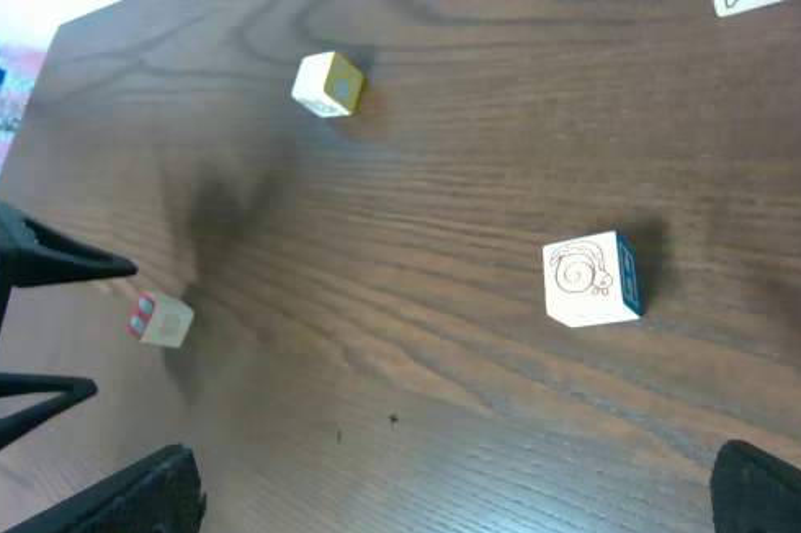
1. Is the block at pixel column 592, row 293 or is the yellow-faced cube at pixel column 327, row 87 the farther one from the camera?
the yellow-faced cube
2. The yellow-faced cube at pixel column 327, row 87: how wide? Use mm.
41 millimetres
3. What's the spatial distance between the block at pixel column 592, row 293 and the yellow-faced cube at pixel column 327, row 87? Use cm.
22.9 centimetres
